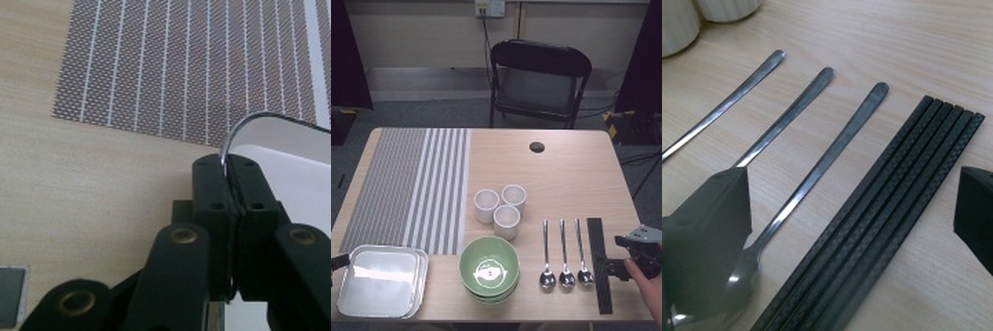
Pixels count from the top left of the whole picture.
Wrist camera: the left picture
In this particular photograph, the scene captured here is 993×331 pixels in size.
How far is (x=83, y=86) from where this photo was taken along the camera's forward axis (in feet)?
0.54

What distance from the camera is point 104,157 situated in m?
0.16

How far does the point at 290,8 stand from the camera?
0.751ft

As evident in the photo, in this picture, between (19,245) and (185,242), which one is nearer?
(185,242)

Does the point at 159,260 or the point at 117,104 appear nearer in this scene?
the point at 159,260

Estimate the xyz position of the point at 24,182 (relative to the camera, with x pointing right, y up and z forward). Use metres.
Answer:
(-0.059, -0.007, 0.145)

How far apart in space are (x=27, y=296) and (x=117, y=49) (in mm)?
123

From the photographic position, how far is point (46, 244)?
0.463 ft

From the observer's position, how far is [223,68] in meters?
0.20

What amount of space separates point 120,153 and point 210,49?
0.282ft

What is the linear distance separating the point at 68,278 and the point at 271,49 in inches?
7.00

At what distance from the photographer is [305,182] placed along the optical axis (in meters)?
0.18

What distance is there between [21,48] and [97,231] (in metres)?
0.09

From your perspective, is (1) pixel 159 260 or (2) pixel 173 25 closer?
(1) pixel 159 260

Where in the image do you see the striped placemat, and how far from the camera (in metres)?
[250,52], 0.205 metres

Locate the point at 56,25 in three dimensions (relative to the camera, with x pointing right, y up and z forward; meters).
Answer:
(-0.054, 0.070, 0.170)

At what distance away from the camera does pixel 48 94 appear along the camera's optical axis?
0.16 metres

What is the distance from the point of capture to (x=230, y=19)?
0.683 feet
